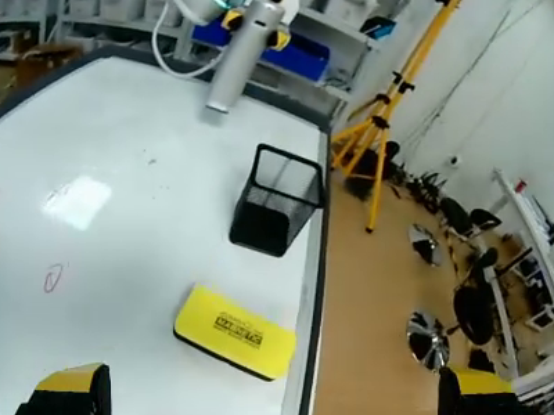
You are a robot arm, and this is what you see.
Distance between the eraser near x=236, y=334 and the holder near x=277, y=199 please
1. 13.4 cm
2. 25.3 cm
1.
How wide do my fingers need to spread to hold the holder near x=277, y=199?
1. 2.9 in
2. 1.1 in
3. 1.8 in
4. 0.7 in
1.
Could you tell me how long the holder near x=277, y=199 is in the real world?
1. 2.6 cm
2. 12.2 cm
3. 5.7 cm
2.
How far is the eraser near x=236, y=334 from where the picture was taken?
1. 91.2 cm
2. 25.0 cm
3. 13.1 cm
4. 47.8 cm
2.
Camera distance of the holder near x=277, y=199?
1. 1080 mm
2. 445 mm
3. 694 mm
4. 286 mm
4.
